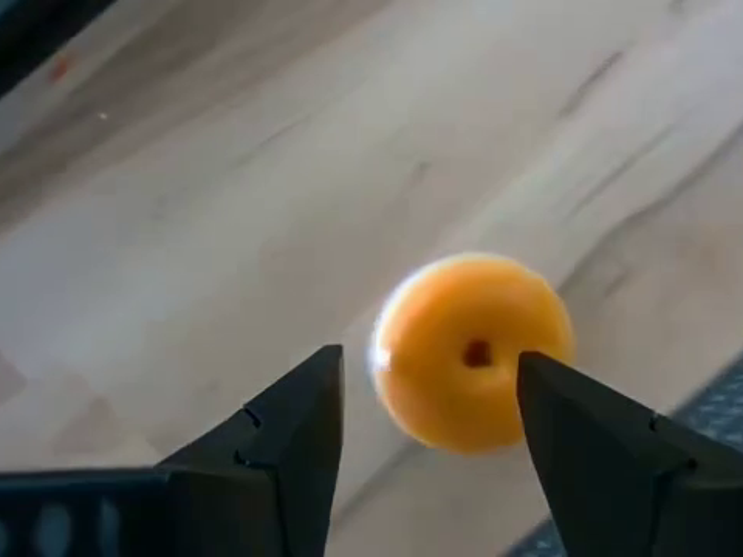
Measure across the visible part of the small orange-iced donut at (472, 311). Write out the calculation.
True span ≈ 5.3 cm
Edges: (412, 436), (521, 265)
Span in the image = √((521 - 412)² + (436 - 265)²) = 203 px
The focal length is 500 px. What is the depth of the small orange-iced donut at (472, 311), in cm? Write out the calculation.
Depth = focal length × true span / span in the image = 500 × 5.3 / 203 = 13.1 cm
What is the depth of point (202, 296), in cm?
13.5
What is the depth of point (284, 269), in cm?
13.8
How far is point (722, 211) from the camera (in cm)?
15.3
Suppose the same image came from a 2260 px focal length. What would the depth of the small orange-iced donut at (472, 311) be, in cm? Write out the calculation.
Depth = focal length × true span / span in the image = 2260 × 5.3 / 203 = 59.0 cm
